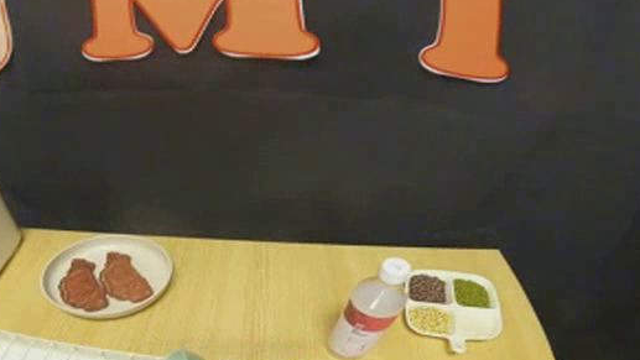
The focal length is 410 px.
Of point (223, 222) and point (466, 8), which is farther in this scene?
point (223, 222)

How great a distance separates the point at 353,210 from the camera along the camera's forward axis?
670 millimetres

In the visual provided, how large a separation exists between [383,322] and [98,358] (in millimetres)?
327

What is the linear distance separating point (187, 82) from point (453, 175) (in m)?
0.44

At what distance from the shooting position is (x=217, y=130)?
58.3 centimetres

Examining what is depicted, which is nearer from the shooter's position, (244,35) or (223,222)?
(244,35)

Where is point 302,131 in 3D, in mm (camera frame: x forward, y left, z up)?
(595, 23, 80)

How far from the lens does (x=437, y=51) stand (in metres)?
0.54

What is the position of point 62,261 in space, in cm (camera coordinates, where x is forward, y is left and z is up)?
(49.7, 37.4, -13.4)

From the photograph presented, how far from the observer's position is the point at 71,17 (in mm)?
456

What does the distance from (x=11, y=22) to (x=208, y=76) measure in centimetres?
32.2

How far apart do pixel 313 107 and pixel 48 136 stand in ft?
1.41

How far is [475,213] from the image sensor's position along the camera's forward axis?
2.271ft

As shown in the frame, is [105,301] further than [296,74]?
No

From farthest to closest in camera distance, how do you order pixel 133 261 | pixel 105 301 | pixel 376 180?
1. pixel 376 180
2. pixel 133 261
3. pixel 105 301

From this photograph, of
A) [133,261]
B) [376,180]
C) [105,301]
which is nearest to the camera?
[105,301]

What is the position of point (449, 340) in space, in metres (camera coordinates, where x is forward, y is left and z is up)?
(0.482, -0.188, -0.224)

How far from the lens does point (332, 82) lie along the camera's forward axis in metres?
0.56

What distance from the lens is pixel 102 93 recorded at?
0.53 m

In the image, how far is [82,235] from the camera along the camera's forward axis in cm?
57.0

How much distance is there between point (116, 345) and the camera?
15.76 inches

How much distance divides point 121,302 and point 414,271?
43.3 cm

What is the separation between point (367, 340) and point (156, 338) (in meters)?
0.25
